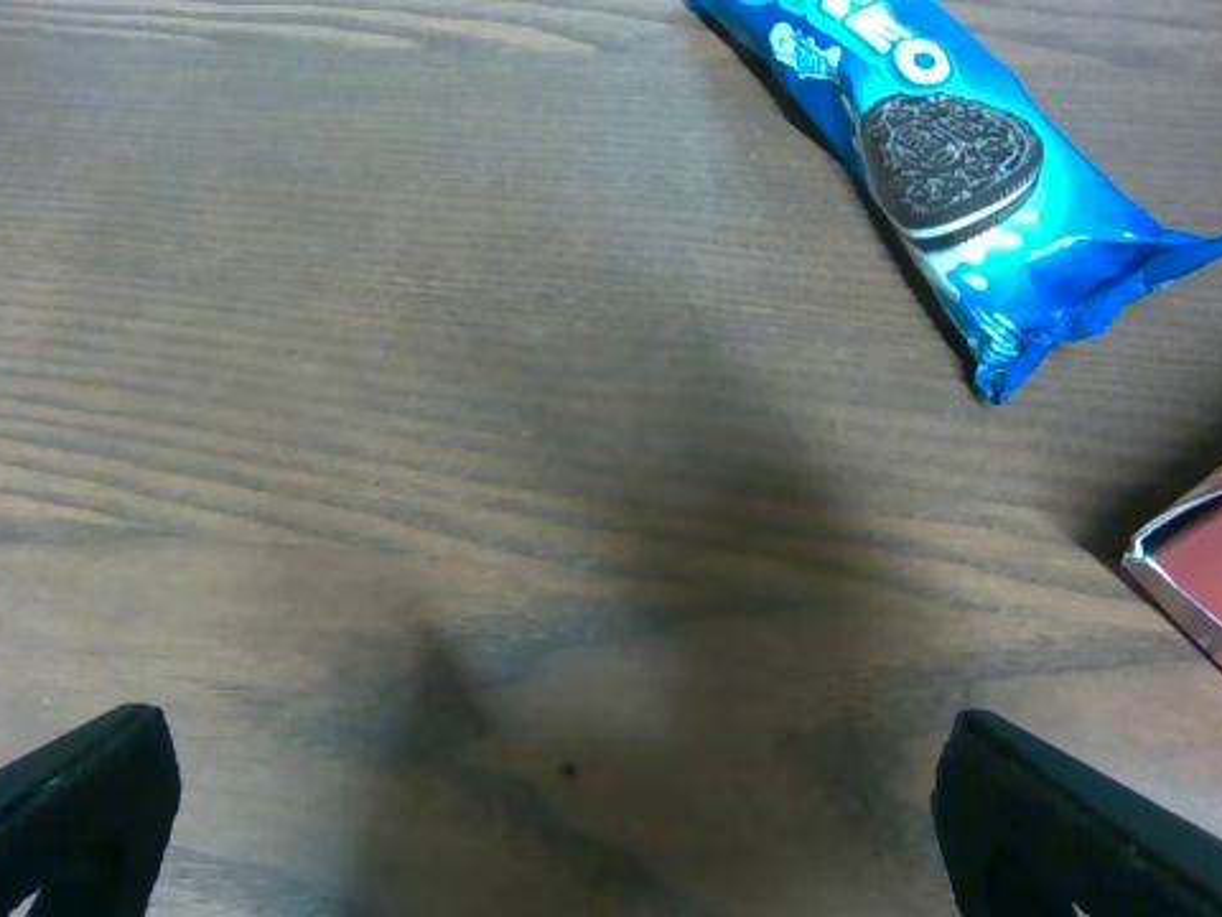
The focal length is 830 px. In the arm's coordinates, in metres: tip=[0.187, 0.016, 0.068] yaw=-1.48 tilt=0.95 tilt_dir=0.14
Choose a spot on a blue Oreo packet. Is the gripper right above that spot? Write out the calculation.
Blue Oreo packet: pixel (1037, 250)
Going straight down, the gripper lands at: (566, 816)
Error right in the picture ≈ 0.106 m
Error up in the picture ≈ 0.112 m
Picture right, in the arm's axes = (cos(yaw), sin(yaw)) = (cos(-1.48), sin(-1.48)) = (0.091, -0.996)
Picture up, in the arm's axes = (-sin(yaw), cos(yaw)) = (0.996, 0.091)
Move = error right × picture right + error up × picture up = 0.106 × (0.091, -0.996) + 0.112 × (0.996, 0.091) = (0.121, -0.095) m
New position = tip + move = (0.187, 0.016) + (0.121, -0.095) = (0.308, -0.079) m
Length of the move = √(0.121² + (-0.095)²) = 0.154 m
Lined up (within 0.02 m)? 0.154 ≥ 0.02, so no
